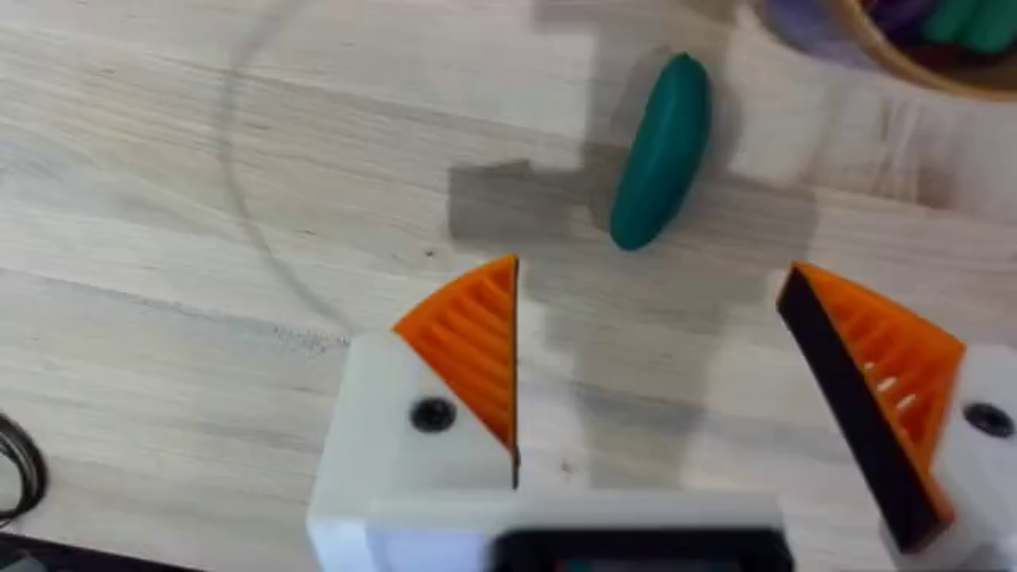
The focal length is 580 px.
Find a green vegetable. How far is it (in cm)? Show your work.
Location: (663, 151)
Edge pixels: (629, 249), (700, 64)
Apparent size = sqrt((700 - 629)^2 + (249 - 64)^2) = 198 px
Real size: about 9.1 cm
Distance from the camera = focal length * real size / apparent size = 580 * 9.1 / 198 = 26.7 cm
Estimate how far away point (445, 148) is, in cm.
30.4
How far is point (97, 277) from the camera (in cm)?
34.0
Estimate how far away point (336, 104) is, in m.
0.303
